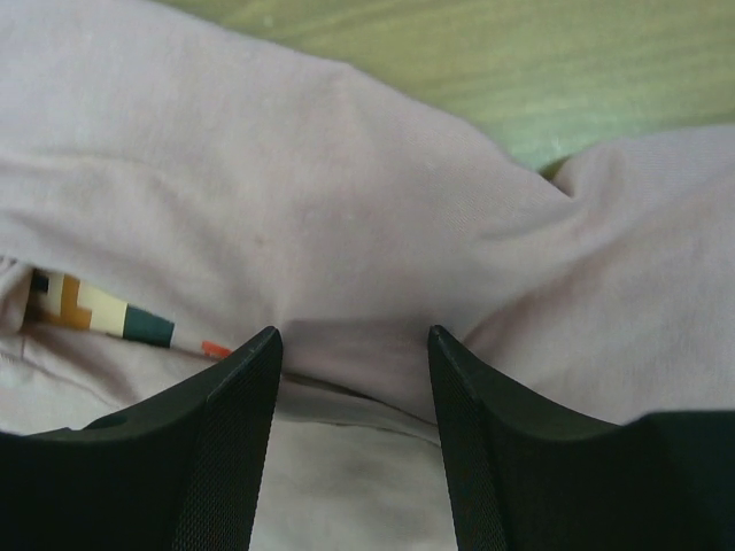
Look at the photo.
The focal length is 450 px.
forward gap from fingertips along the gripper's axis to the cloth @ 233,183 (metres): 0.04
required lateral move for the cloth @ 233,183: left
